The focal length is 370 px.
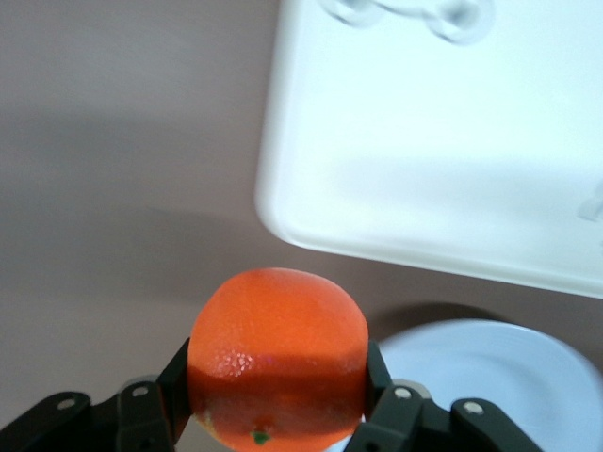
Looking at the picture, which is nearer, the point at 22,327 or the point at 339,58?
the point at 339,58

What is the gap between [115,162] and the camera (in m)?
0.27

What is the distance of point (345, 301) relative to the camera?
0.14m

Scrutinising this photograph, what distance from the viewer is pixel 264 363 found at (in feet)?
0.38

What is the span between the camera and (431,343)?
0.883 feet

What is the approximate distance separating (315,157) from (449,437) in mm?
195

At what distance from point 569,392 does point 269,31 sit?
0.35 metres

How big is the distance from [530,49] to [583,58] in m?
0.03

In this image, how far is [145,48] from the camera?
0.25 m

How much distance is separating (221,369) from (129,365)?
250 millimetres

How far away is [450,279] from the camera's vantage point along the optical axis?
0.929 ft

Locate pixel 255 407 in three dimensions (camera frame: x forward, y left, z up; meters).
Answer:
(0.118, 0.016, -0.057)

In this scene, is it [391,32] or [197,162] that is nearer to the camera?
[391,32]

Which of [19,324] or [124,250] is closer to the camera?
[124,250]

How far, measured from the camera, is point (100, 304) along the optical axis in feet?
1.00

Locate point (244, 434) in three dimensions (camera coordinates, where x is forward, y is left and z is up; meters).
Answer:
(0.123, 0.020, -0.069)

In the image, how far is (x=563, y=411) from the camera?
291 millimetres
